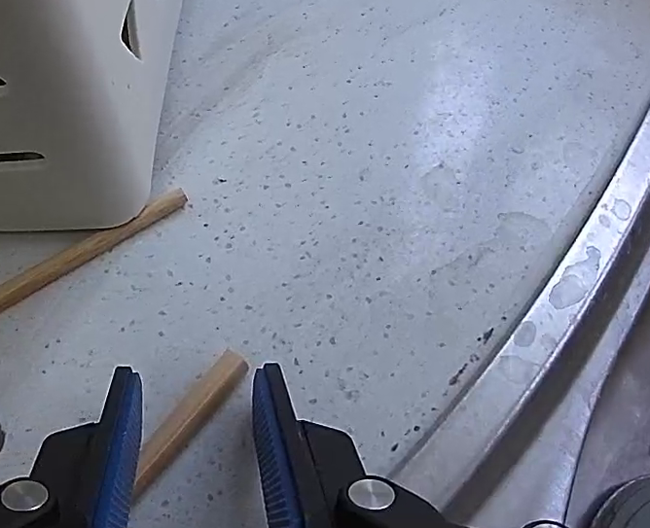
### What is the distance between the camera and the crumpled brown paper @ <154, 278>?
I can't find the crumpled brown paper in this picture.

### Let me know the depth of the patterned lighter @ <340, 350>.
I can't spot any patterned lighter.

### Where in the image do you see a wooden chopstick, and how far from the camera (in inches)?
<192, 418>, 5.0 in

### Who is nearer to the camera, the point at <562, 28> or the point at <362, 429>?
The point at <362, 429>.

### Would you say the point at <197, 111> lies more than 10 in from where the camera is?
No.

